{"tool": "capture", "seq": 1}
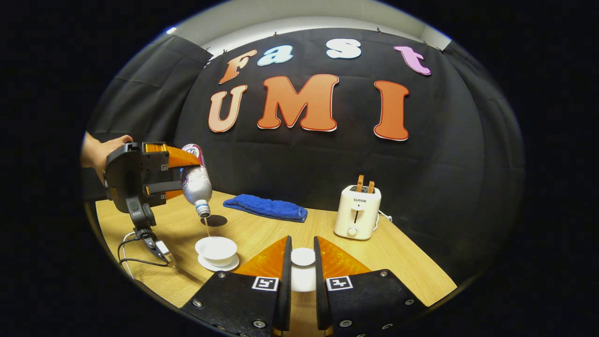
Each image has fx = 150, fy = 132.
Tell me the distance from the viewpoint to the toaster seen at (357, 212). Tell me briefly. Maybe 376 millimetres.
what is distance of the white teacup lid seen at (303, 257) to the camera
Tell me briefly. It's roughly 108 millimetres from the lens.
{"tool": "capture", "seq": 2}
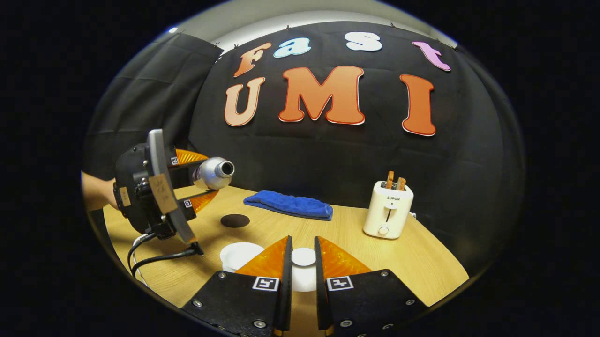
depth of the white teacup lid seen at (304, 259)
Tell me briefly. Close to 106 millimetres.
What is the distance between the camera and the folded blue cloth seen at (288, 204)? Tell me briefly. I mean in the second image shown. Its depth is about 563 millimetres.
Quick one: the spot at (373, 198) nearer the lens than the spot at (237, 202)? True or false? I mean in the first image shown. true
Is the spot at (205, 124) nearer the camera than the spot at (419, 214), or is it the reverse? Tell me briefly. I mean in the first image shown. The spot at (419, 214) is nearer the lens.
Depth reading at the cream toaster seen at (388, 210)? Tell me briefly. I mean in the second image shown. Depth: 330 millimetres.
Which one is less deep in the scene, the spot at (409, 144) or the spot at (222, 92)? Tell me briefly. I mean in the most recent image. The closer one is the spot at (409, 144).
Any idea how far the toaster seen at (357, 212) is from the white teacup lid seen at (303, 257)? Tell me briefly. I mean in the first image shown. Straight line: 313 millimetres.
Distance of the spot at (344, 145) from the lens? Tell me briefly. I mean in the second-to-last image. 560 millimetres or so.
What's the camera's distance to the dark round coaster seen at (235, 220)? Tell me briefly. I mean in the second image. Maybe 435 millimetres.
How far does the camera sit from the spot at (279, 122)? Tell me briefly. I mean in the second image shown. Looks like 648 millimetres.
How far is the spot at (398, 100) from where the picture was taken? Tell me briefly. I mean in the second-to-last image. The depth is 435 millimetres.
